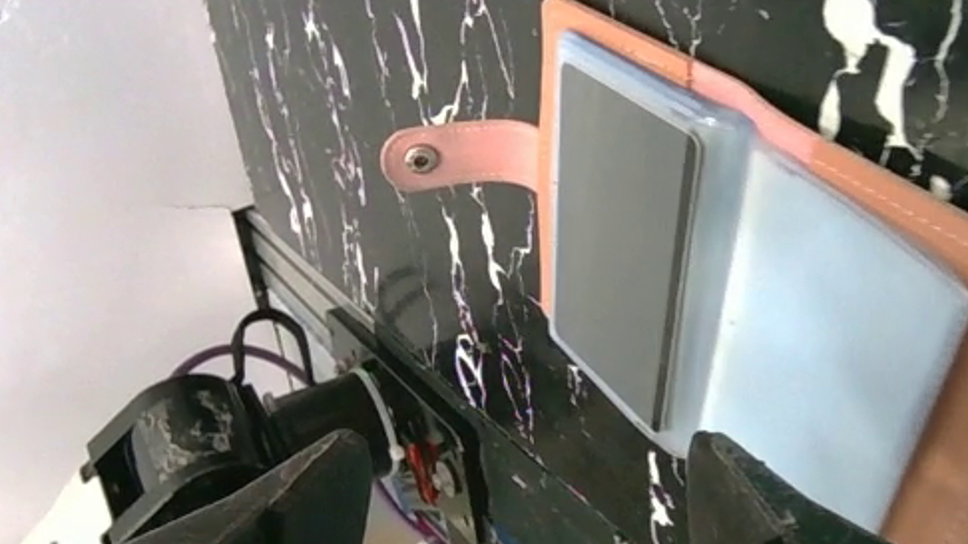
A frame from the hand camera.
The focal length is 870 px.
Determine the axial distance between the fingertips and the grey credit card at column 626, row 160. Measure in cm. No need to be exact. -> 8 centimeters.
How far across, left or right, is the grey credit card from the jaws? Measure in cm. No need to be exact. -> Right: 2 centimeters.
